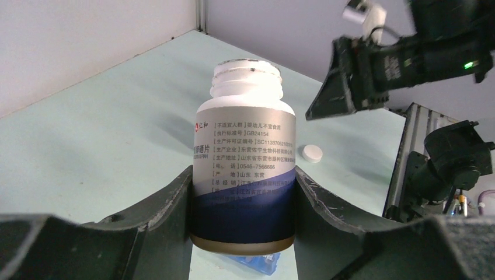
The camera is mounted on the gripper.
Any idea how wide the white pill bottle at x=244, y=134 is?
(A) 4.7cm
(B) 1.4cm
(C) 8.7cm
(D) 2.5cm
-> (A) 4.7cm
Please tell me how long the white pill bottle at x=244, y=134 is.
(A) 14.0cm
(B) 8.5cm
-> (B) 8.5cm
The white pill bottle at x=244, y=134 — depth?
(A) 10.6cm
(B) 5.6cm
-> (A) 10.6cm
